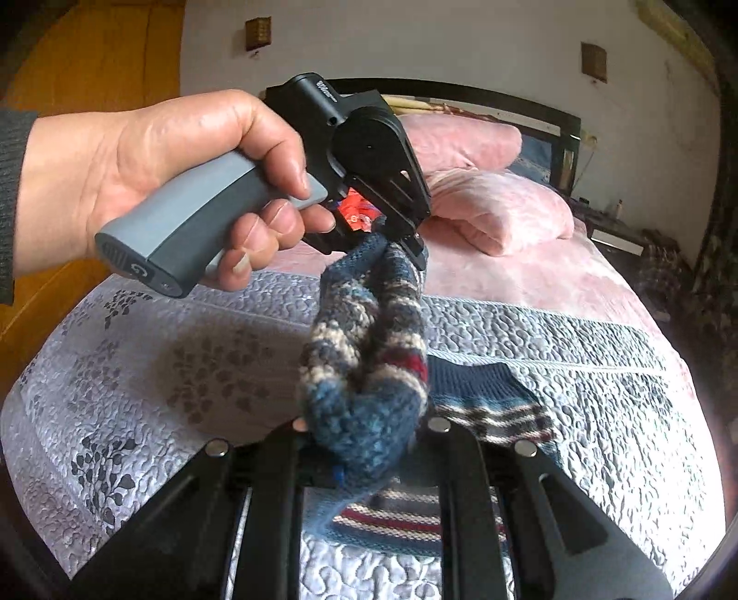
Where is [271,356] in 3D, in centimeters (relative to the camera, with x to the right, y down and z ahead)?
(-15.4, 8.2, 42.4)

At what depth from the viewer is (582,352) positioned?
0.434m

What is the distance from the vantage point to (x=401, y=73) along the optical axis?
3.903 feet

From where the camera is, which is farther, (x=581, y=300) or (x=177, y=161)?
(x=581, y=300)

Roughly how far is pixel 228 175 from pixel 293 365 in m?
0.355

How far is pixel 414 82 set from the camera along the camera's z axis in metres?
1.195

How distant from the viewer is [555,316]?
0.518 metres

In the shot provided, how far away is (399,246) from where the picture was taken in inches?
7.13

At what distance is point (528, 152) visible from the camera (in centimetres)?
118.4

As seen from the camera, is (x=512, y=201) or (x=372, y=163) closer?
(x=372, y=163)

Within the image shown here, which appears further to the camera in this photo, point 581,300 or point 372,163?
point 581,300

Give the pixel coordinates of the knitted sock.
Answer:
(364, 369)

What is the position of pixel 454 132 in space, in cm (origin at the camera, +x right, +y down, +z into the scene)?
(27.7, -56.2, 78.4)

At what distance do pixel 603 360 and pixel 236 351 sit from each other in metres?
0.682

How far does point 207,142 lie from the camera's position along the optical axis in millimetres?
82

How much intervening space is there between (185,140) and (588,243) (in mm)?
1307

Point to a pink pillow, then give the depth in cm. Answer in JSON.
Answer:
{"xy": [498, 213], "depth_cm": 64.3}

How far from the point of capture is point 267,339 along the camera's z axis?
455mm

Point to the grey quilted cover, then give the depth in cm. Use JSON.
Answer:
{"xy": [138, 369], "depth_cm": 37.0}

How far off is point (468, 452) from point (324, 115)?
0.144 m
